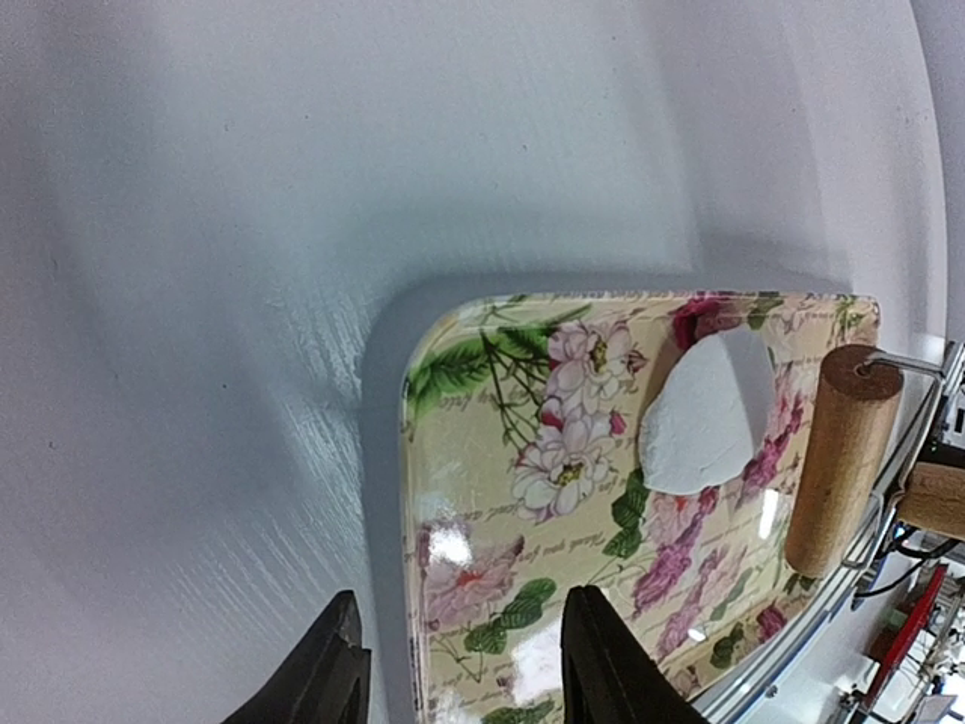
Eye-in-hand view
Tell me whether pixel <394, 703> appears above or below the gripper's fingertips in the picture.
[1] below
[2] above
[1] below
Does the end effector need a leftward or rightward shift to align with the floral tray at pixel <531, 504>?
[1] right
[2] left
[1] right
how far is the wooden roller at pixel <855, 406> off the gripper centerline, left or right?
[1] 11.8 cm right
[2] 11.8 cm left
[1] 11.8 cm right
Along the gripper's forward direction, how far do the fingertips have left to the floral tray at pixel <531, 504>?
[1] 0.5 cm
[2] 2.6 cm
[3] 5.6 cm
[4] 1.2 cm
[3] 5.6 cm
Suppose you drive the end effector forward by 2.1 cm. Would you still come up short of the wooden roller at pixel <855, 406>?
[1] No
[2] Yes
[2] Yes
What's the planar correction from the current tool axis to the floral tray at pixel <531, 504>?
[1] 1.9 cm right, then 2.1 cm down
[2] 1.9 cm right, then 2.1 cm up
[1] 1.9 cm right, then 2.1 cm down
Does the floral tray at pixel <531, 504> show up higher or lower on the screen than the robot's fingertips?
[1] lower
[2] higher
[2] higher
